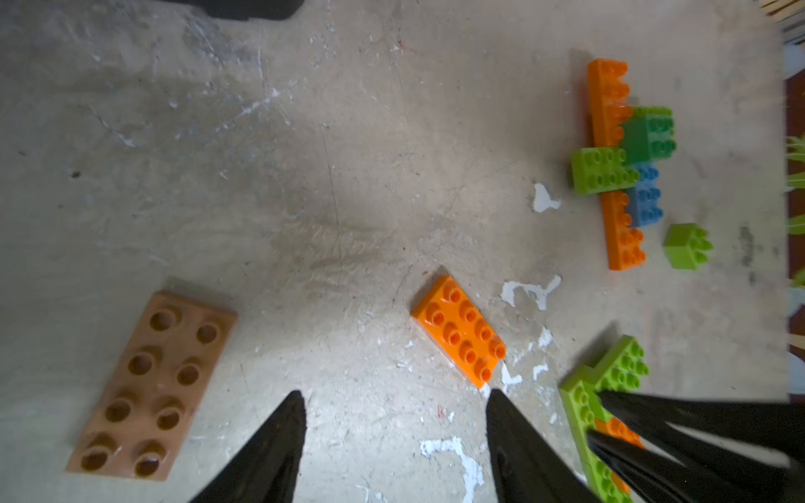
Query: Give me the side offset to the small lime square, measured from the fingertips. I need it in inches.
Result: My estimate is 11.0 in right.
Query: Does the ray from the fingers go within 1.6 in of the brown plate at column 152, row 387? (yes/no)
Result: no
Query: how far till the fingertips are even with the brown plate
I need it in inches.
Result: The brown plate is 0.5 in ahead.
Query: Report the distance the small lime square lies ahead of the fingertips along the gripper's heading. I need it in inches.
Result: 7.0 in more.
